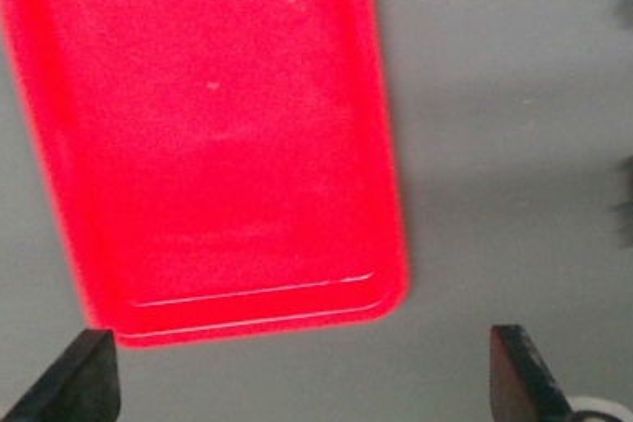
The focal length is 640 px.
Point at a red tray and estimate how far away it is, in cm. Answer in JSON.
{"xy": [196, 63], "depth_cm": 49.1}
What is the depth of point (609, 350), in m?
0.569
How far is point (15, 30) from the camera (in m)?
0.457
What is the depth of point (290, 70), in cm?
49.3
